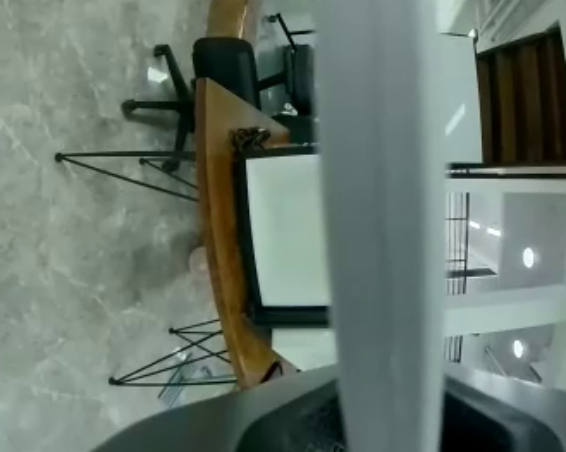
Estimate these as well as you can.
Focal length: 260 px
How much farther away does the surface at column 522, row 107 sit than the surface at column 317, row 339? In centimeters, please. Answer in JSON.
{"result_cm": 91}
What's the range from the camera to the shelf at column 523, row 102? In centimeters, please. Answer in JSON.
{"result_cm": 150}
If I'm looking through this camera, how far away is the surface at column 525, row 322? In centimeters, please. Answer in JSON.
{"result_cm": 117}
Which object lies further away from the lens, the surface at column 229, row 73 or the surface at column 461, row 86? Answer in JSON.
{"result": "surface at column 461, row 86"}
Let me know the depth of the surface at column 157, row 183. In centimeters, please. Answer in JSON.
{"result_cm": 140}
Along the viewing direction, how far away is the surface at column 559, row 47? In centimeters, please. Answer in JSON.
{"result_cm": 105}
